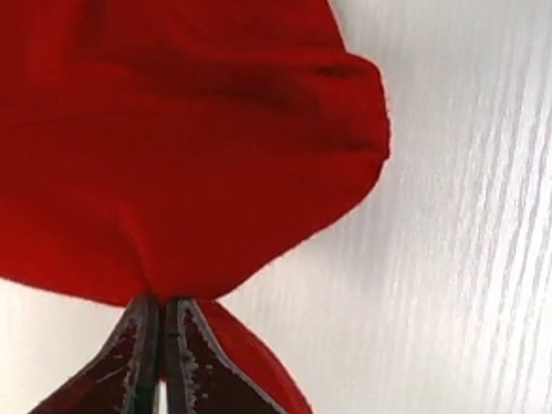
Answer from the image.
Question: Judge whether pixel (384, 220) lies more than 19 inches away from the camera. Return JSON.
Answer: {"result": false}

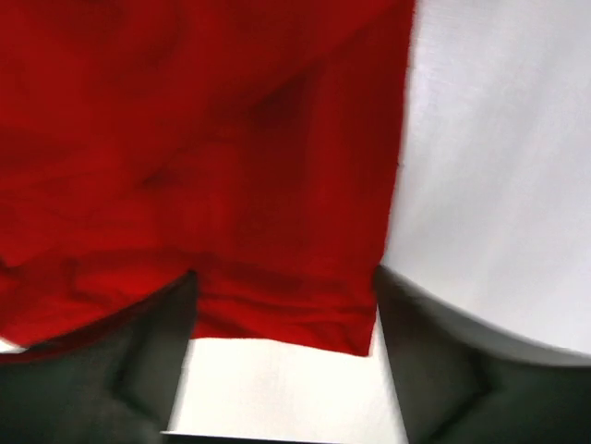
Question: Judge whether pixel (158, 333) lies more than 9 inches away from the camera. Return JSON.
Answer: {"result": false}

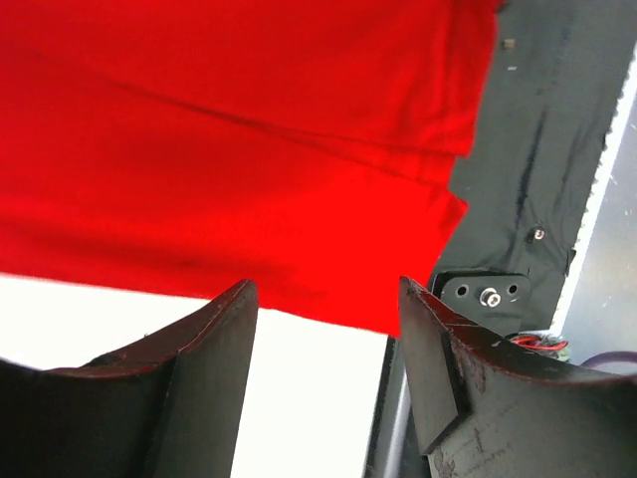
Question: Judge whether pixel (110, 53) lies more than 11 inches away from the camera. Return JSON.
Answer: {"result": false}

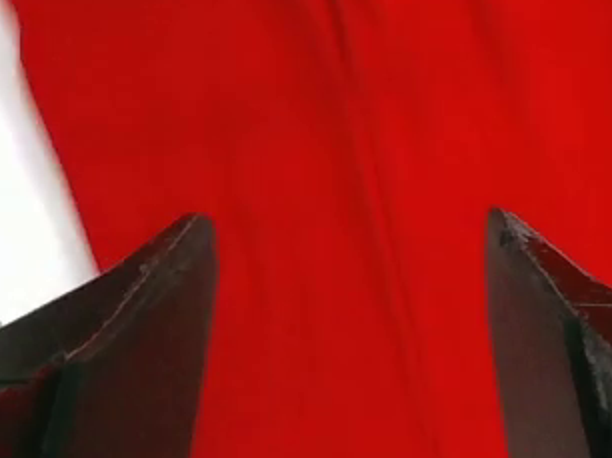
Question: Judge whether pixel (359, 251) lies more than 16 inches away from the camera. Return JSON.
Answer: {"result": false}

